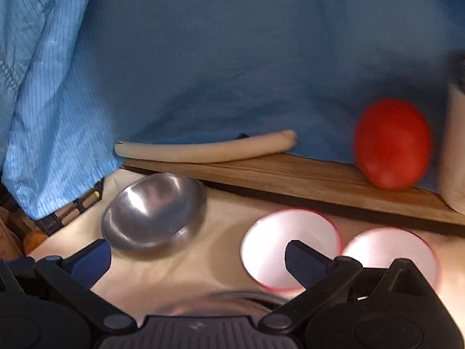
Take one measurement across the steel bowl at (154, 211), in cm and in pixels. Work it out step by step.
Actual span ≈ 12.3 cm
Edges: (102, 236), (205, 190)
Apparent span = √((205 - 102)² + (236 - 190)²) = 113 px
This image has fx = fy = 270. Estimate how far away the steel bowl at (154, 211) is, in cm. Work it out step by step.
Distance = focal length × actual span / apparent span = 270 × 12.3 / 113 = 29.4 cm
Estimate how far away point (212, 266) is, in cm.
26.1
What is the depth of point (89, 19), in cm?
26.0
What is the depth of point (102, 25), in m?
0.27
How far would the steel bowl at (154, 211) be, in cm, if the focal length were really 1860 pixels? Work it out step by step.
Distance = focal length × actual span / apparent span = 1860 × 12.3 / 113 = 202.5 cm
